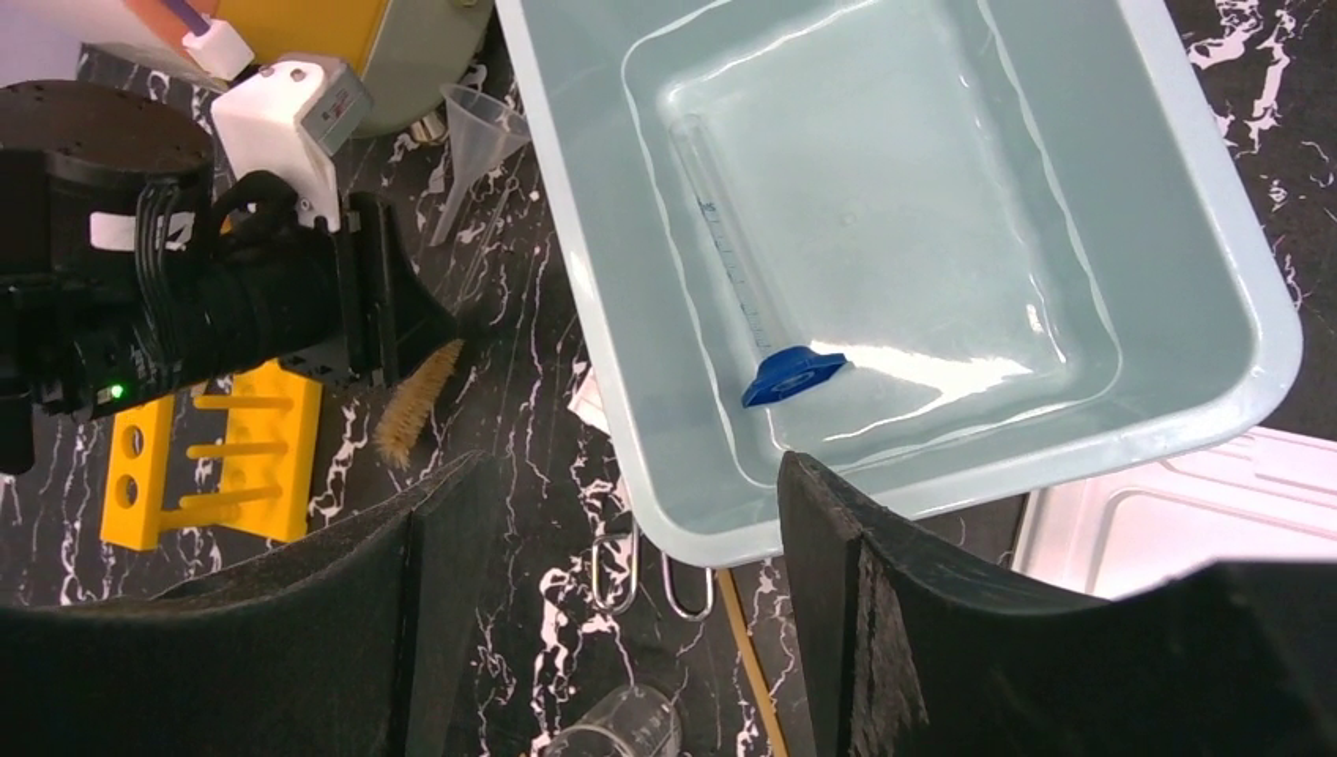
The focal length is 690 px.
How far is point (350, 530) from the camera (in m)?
0.097
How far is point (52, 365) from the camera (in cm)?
24.1
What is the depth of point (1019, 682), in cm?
5.2
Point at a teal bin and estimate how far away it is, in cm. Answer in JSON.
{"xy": [945, 161], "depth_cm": 35.7}
